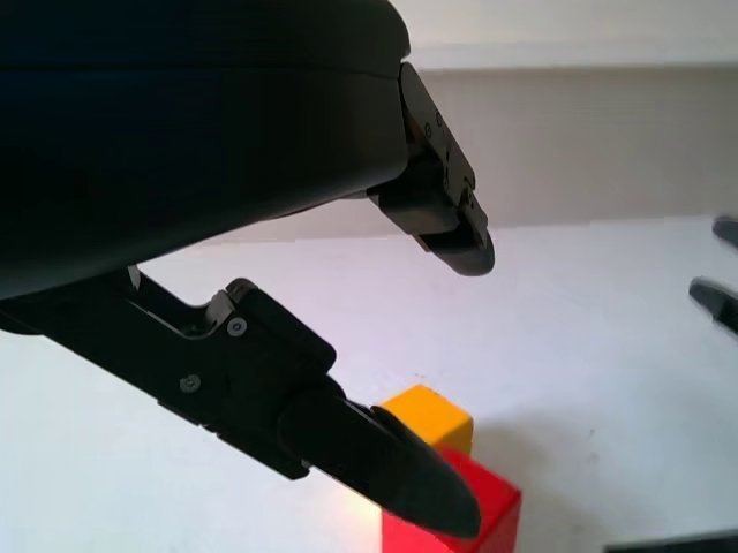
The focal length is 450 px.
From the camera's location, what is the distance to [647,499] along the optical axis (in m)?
0.248

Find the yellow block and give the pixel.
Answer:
[429, 417]
